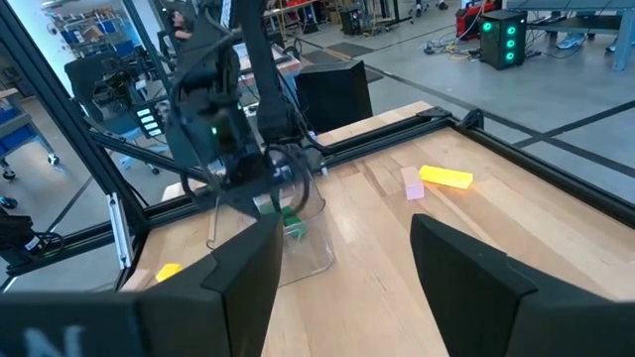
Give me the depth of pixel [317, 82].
approximately 259.3 cm

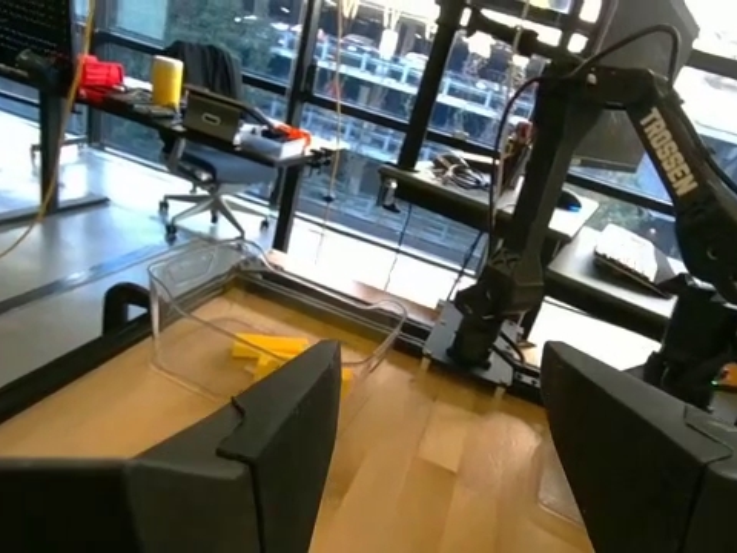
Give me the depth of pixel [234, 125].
approximately 208.8 cm

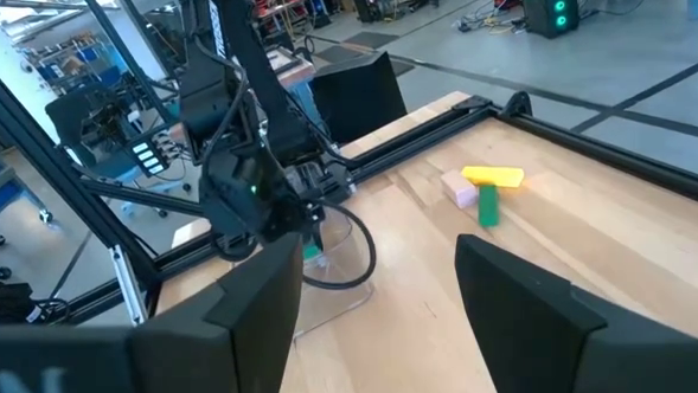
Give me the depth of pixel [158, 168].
approximately 186.6 cm

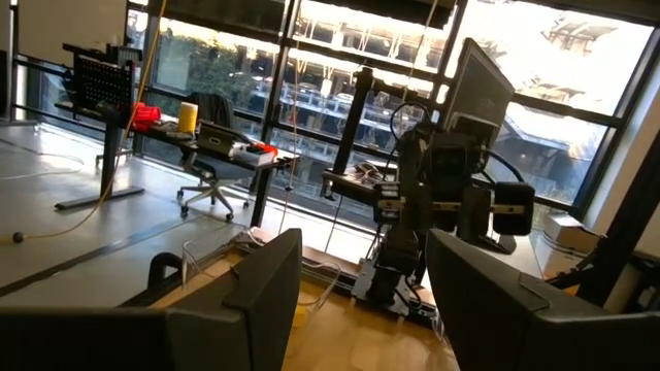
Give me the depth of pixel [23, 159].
approximately 334.9 cm

